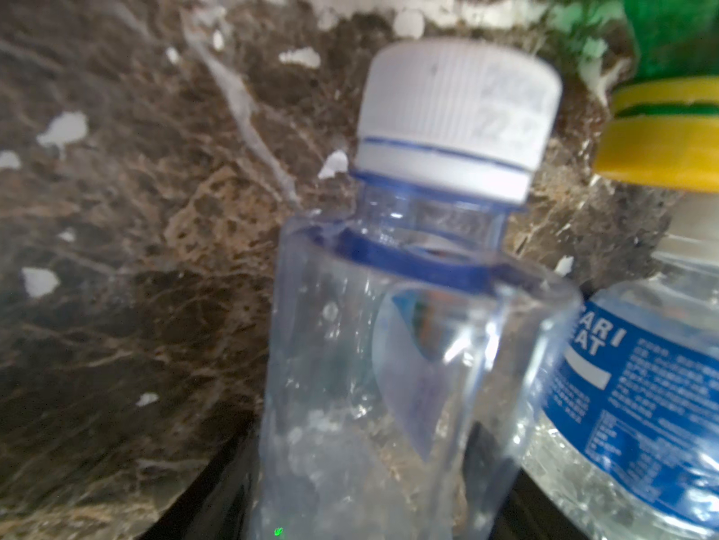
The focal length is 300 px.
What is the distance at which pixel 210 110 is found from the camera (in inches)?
2.54

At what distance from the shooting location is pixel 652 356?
0.297 ft

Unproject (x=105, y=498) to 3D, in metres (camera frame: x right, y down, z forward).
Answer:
(-0.072, 0.060, 0.087)

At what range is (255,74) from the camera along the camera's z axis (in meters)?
0.065

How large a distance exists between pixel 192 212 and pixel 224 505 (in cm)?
6.3

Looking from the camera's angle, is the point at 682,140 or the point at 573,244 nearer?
the point at 682,140

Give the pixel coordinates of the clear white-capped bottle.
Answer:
[401, 356]

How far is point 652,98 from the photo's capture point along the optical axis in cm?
6.7

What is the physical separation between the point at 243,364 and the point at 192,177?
0.161 feet

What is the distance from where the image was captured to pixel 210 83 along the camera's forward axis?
6.3cm

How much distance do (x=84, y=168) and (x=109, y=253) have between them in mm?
17

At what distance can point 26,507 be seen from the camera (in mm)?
81

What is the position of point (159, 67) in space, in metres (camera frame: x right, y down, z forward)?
(-0.040, -0.038, 0.059)

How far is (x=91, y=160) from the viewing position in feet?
0.199

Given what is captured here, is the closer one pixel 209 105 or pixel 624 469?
pixel 209 105

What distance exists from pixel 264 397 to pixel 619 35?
15.3 cm

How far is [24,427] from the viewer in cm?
7.4

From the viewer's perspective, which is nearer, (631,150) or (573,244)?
(631,150)
